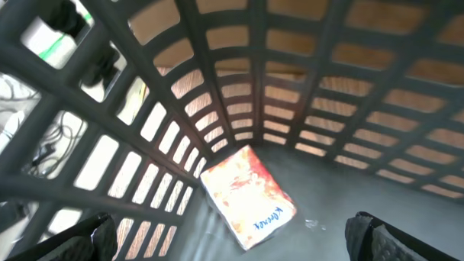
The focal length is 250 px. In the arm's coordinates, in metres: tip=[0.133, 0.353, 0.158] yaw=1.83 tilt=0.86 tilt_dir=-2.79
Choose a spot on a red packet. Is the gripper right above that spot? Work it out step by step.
Red packet: pixel (255, 206)
Where the gripper would land: (246, 234)
Offset right in the image ≈ 0.008 m
Offset up in the image ≈ 0.022 m
Image right, in the arm's axes = (cos(yaw), sin(yaw)) = (cos(1.83), sin(1.83)) = (-0.256, 0.967)
Image up, in the arm's axes = (-sin(yaw), cos(yaw)) = (-0.967, -0.256)
Move = offset right × image right + offset up × image up = 0.008 × (-0.256, 0.967) + 0.022 × (-0.967, -0.256) = (-0.023, 0.002) m
New position = tip + move = (0.133, 0.353) + (-0.023, 0.002) = (0.110, 0.355) m
Length of the move = √((-0.023)² + 0.002²) = 0.023 m
Lined up (within 0.02 m)? 0.023 ≥ 0.02, so no
